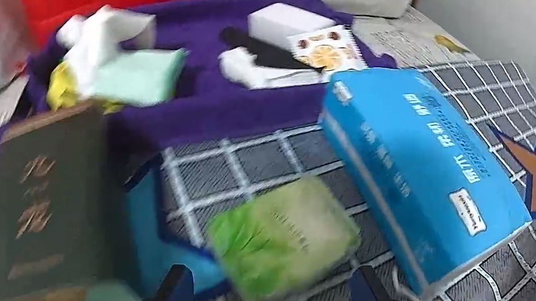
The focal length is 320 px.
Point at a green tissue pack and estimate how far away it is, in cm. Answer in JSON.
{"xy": [282, 239], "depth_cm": 16.9}
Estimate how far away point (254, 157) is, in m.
0.230
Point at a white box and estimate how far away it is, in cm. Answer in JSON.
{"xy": [280, 22], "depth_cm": 29.6}
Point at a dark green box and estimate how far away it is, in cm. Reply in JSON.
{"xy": [46, 204], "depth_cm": 12.3}
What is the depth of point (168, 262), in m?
0.178
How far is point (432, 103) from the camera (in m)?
0.198
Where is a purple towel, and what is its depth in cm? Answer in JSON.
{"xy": [195, 100], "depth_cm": 20.6}
